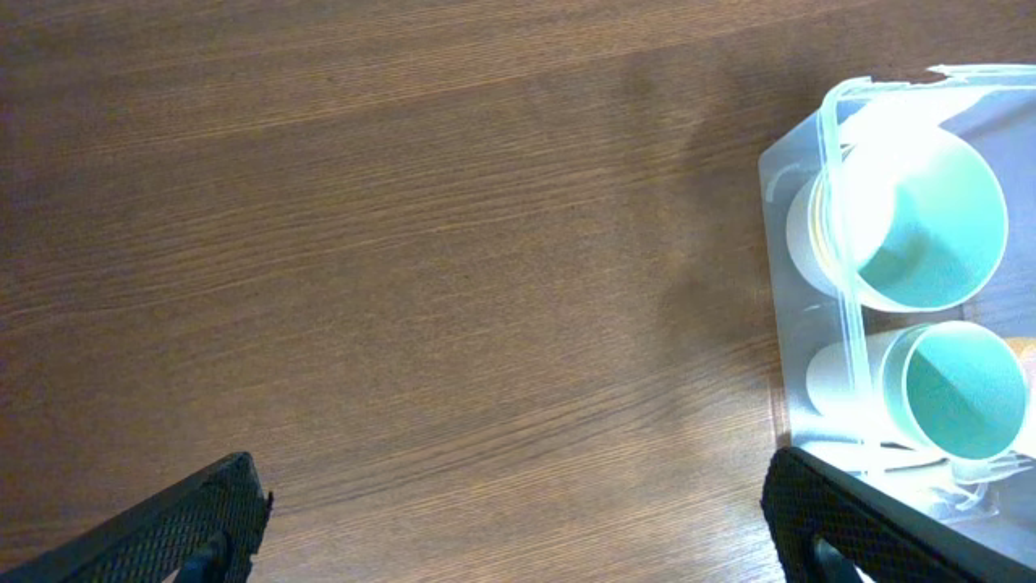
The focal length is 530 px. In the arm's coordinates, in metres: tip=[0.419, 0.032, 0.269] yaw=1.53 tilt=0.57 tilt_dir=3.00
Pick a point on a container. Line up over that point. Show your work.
Container: pixel (976, 106)
Where the gripper would land: (492, 384)
Gap right in the image ≈ 0.312 m
Gap up in the image ≈ 0.186 m
Image right, in the arm's axes = (cos(yaw), sin(yaw)) = (cos(1.53), sin(1.53)) = (0.041, 0.999)
Image up, in the arm's axes = (-sin(yaw), cos(yaw)) = (-0.999, 0.041)
Move = gap right × image right + gap up × image up = 0.312 × (0.041, 0.999) + 0.186 × (-0.999, 0.041) = (-0.173, 0.319) m
New position = tip + move = (0.419, 0.032) + (-0.173, 0.319) = (0.246, 0.351) m
Length of the move = √((-0.173)² + 0.319²) = 0.363 m
Already lined up (within 0.02 m)? 0.363 ≥ 0.02, so no
